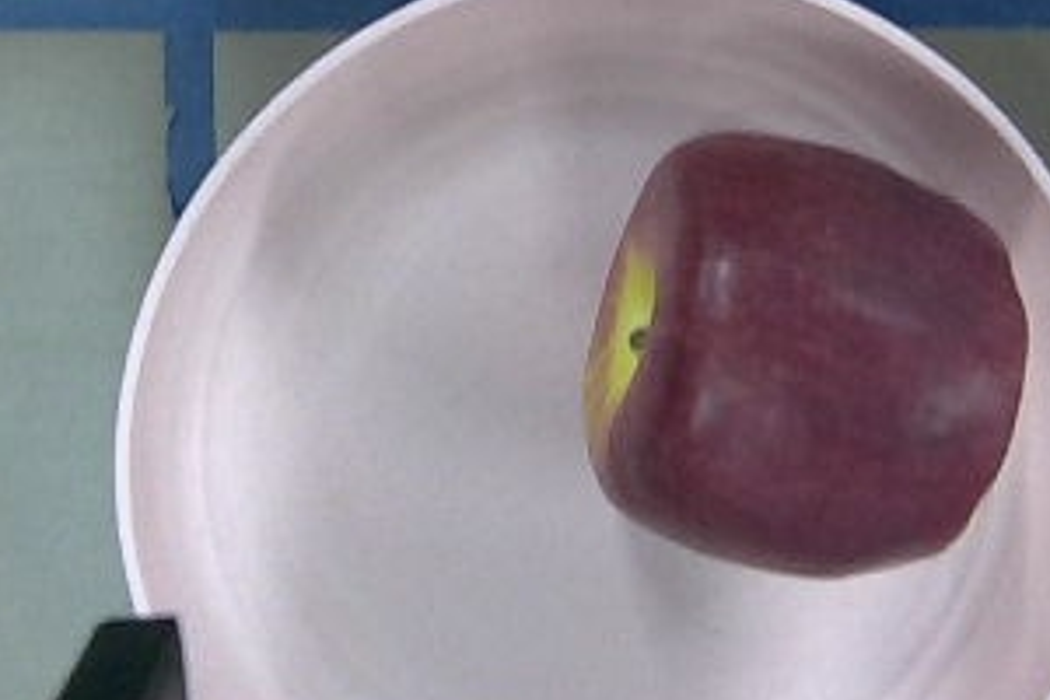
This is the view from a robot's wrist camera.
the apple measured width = 77 mm
